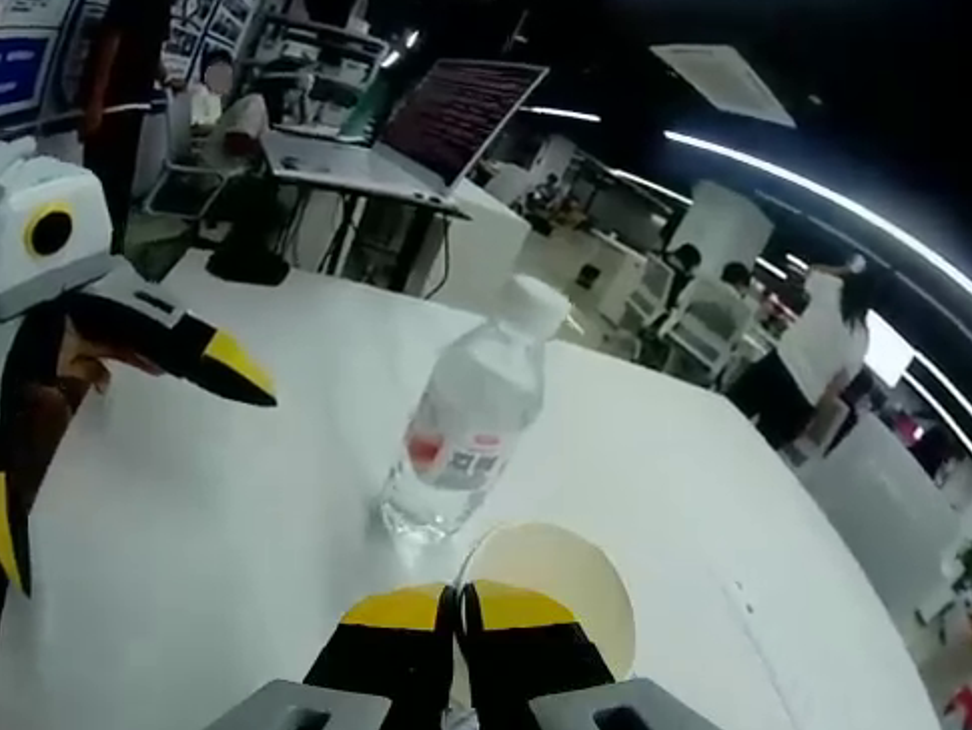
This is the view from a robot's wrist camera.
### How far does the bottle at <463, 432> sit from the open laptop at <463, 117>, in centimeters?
54.6

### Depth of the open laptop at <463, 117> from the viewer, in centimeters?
53.9

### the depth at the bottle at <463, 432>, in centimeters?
20.8

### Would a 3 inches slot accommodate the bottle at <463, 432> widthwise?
yes

